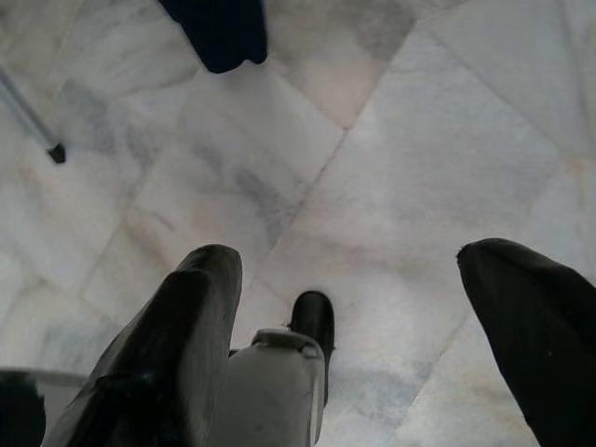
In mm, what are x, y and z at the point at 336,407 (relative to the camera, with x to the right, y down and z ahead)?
(65, 321, 630)

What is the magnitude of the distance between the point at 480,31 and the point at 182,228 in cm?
64.0

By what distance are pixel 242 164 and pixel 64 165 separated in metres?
0.37

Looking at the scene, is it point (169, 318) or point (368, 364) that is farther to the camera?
point (368, 364)

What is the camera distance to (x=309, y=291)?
2.141 ft

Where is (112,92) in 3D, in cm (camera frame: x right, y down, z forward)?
(-36.9, -24.7, 74.5)

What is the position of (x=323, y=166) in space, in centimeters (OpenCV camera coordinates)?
(4.6, -9.0, 67.1)

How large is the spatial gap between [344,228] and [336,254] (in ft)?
0.15

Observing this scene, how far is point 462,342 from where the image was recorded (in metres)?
0.61

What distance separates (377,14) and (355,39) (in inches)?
2.41

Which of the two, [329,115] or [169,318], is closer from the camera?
[169,318]

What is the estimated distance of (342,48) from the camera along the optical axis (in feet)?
2.25

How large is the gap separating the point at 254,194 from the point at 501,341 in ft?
2.02

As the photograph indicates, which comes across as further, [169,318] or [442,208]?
[442,208]

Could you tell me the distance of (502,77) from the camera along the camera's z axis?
2.131ft

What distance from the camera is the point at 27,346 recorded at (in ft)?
2.36

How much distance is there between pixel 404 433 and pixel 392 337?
0.16 meters

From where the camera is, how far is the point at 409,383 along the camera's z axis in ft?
2.03

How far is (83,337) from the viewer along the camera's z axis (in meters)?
0.70

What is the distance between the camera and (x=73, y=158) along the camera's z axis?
742 mm

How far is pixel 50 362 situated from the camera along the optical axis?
708 mm
